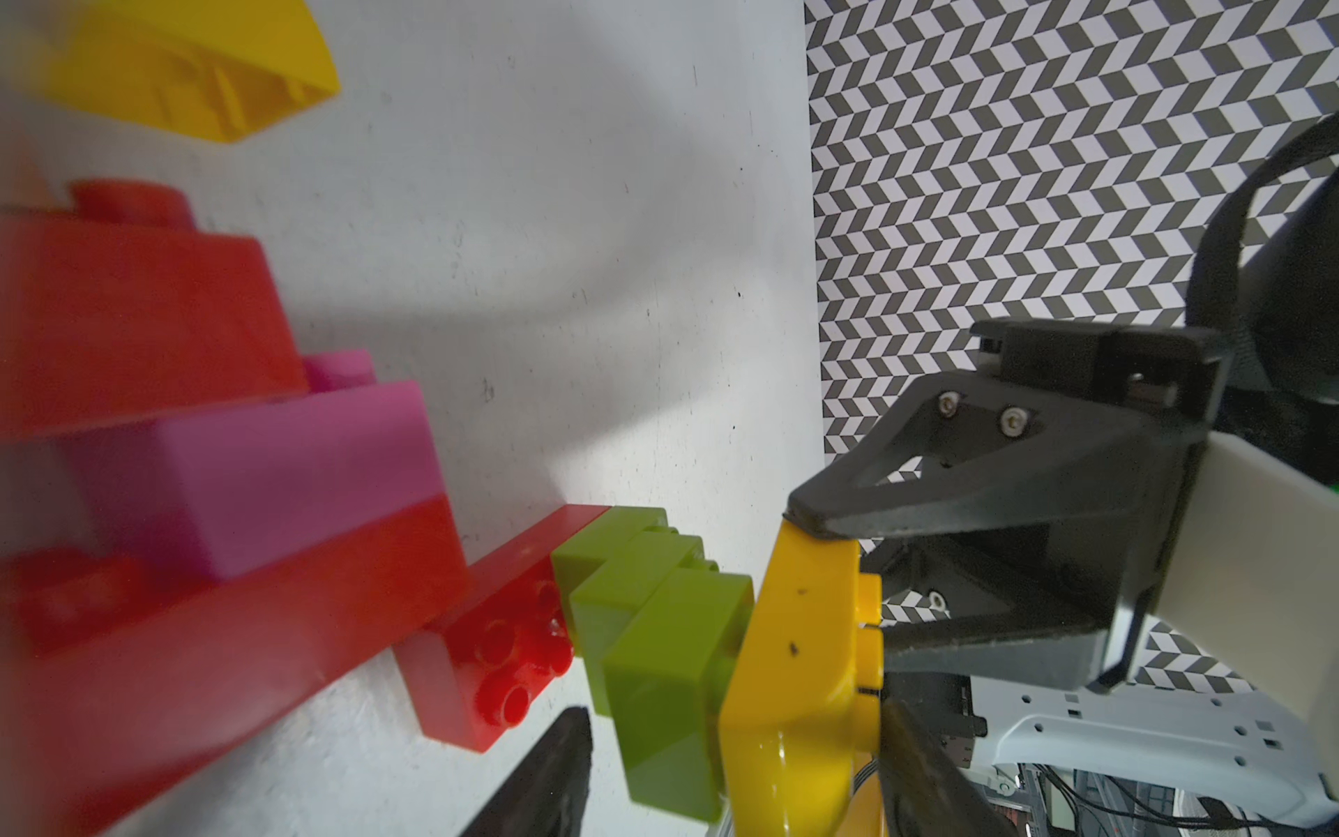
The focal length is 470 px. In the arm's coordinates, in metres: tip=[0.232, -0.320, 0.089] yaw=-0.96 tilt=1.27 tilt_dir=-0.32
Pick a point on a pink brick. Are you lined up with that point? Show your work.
Pink brick: at (220, 489)
Where the gripper would land if it went straight down: (535, 686)
Error right in the image ~ -0.063 m
Error up in the image ~ 0.041 m
Image right, in the arm's axes = (cos(yaw), sin(yaw)) = (cos(-0.96), sin(-0.96)) = (0.574, -0.819)
Image up, in the arm's axes = (-sin(yaw), cos(yaw)) = (0.819, 0.574)
Move = error right * image right + error up * image up = -0.063 * (0.574, -0.819) + 0.041 * (0.819, 0.574) = (-0.003, 0.075) m
New position = tip + move = (0.232, -0.320) + (-0.003, 0.075) = (0.229, -0.245) m
Length of the move = sqrt((-0.003)**2 + 0.075**2) = 0.075 m
Lined up (within 0.02 m)? 0.075 >= 0.02, so no
